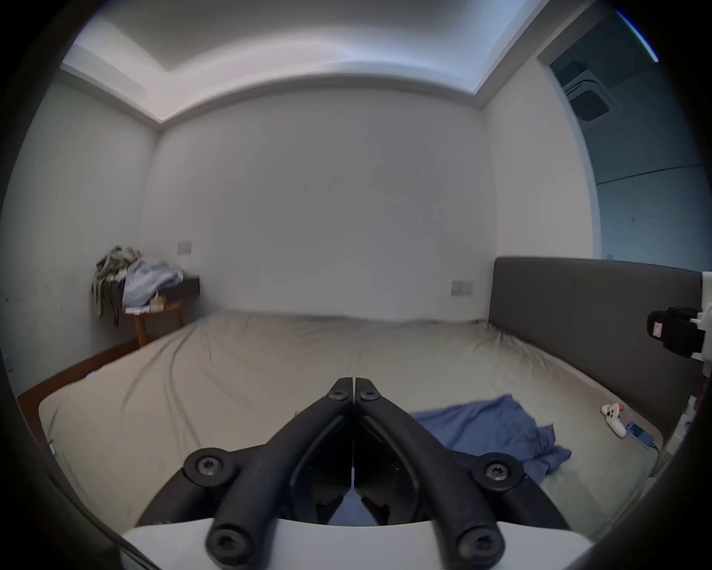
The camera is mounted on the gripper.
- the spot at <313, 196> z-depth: 1.3 m
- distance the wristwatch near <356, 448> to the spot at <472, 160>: no wristwatch visible
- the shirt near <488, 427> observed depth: 0.4 m
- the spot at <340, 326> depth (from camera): 1.2 m
